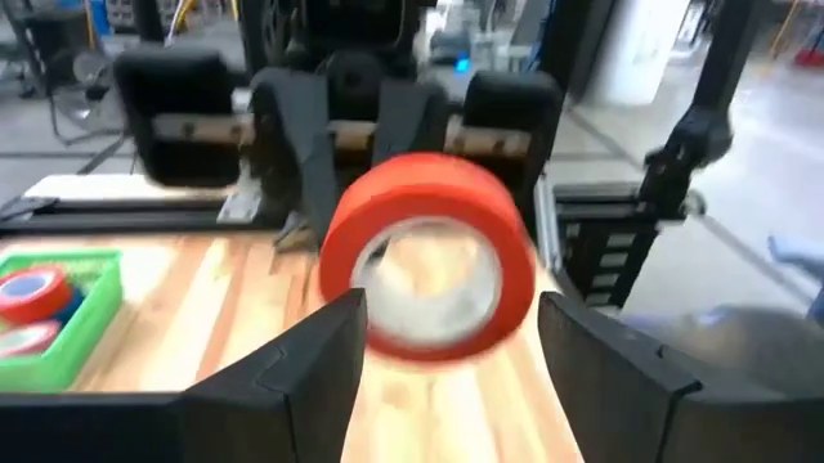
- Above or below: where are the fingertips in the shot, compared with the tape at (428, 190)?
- below
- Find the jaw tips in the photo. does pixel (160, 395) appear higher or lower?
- lower
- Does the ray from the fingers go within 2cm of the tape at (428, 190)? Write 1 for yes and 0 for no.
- 0
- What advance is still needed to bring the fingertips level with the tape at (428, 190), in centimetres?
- 0.6cm
